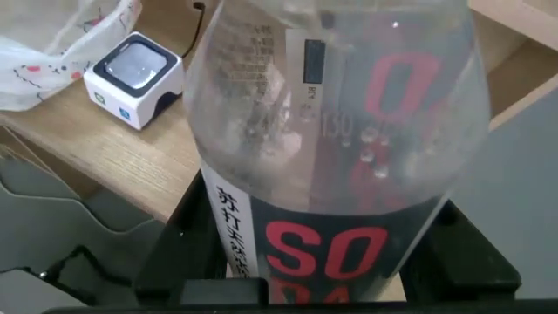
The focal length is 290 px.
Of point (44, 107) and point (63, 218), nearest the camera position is point (44, 107).
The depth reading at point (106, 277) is 0.952 meters.
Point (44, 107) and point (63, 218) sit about 0.777 meters from each other.
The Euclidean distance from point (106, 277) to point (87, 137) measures 0.758 meters.
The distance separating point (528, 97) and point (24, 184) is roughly 1.419 meters.
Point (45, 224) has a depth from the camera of 0.982 meters.
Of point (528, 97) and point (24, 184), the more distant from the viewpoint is point (24, 184).
